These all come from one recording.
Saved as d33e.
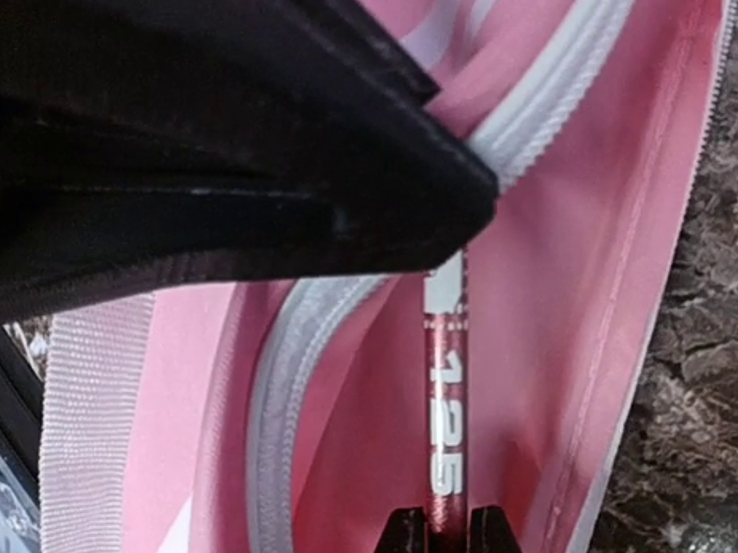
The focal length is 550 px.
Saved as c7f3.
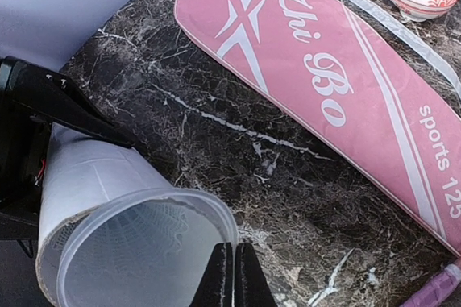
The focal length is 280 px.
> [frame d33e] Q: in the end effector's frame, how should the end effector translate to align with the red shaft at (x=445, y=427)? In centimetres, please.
left: 0.0, then up: 3.1
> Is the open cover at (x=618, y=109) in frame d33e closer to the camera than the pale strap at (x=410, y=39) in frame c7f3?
Yes.
